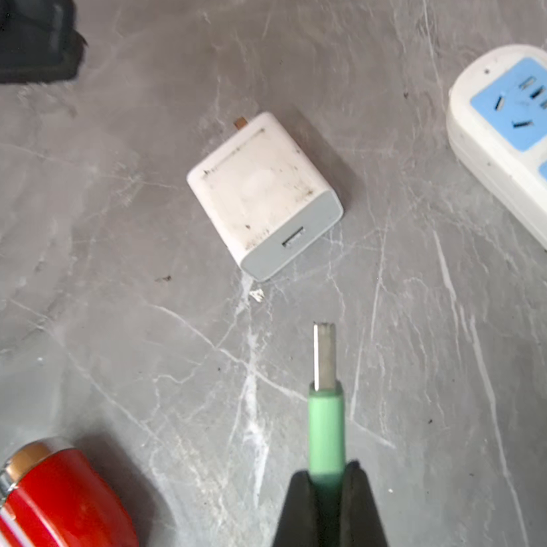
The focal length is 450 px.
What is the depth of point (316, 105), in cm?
25.3
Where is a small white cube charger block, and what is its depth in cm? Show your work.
Position in the image: (271, 204)
Endpoints: (219, 146), (303, 249)
Size in the image = sqrt((303 - 219)^2 + (249 - 146)^2) = 133 px
Physical size ≈ 6.2 cm
Distance from the camera = focal length * physical size / size in the image = 450 * 6.2 / 133 = 21.0 cm
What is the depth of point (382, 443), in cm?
18.5
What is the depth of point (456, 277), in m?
0.201
